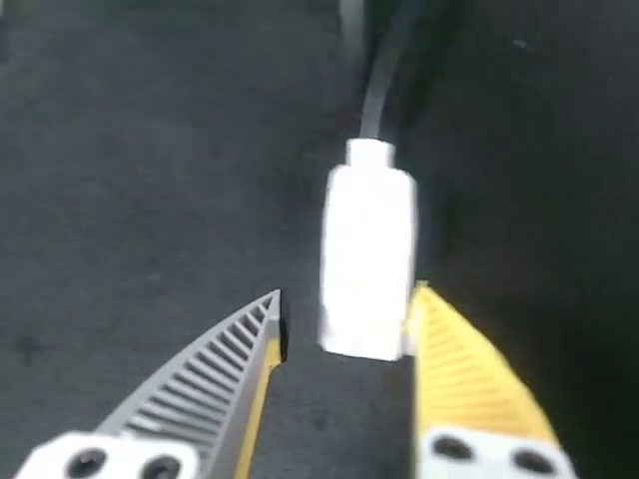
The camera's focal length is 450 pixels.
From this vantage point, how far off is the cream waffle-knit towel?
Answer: not in this picture
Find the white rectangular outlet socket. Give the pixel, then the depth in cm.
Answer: <366, 254>, 12.0 cm
